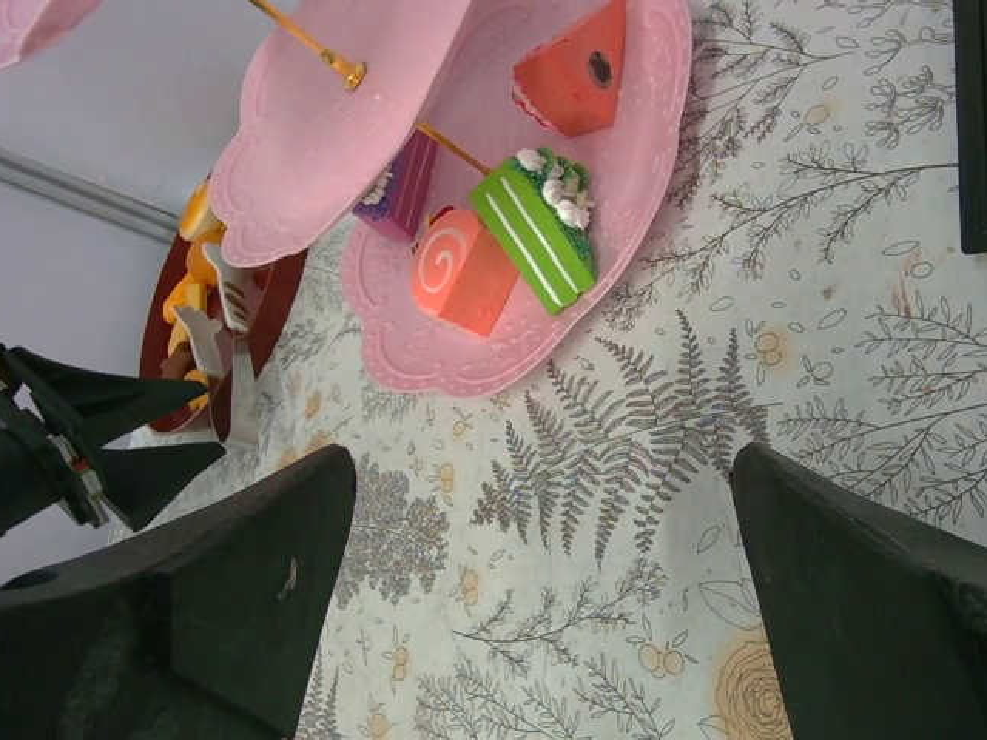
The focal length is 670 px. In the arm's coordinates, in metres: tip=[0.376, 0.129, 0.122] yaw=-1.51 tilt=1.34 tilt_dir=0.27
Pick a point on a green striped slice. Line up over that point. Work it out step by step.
Green striped slice: pixel (514, 211)
Going straight down, the gripper lands at: (774, 524)
Gap right in the image ≈ -0.084 m
Gap up in the image ≈ 0.146 m
Image right, in the arm's axes = (cos(yaw), sin(yaw)) = (cos(-1.51), sin(-1.51)) = (0.061, -0.998)
Image up, in the arm's axes = (-sin(yaw), cos(yaw)) = (0.998, 0.061)
Move = gap right * image right + gap up * image up = -0.084 * (0.061, -0.998) + 0.146 * (0.998, 0.061) = (0.141, 0.093) m
Target = tip + move = (0.376, 0.129) + (0.141, 0.093) = (0.517, 0.222) m
Length of the move = sqrt(0.141^2 + 0.093^2) = 0.169 m
Lined up before the move (within 0.02 m)? 0.169 >= 0.02, so no
